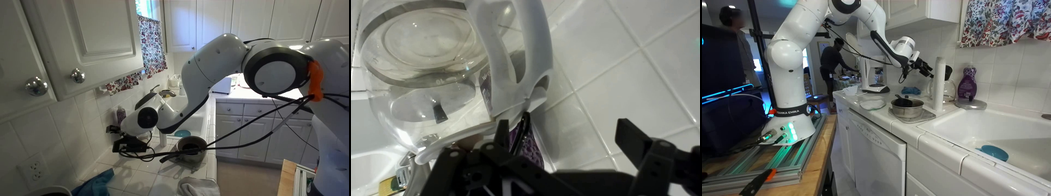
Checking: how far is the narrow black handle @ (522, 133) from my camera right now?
The camera is 0.166m from the narrow black handle @ (522, 133).

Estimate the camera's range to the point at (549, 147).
It's about 0.370m away.

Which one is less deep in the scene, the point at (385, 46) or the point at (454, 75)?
That's the point at (385, 46).

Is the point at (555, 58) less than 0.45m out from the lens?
yes

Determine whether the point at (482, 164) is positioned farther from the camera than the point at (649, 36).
no

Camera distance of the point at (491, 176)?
About 0.115m from the camera.

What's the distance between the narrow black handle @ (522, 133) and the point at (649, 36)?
It's about 0.209m.

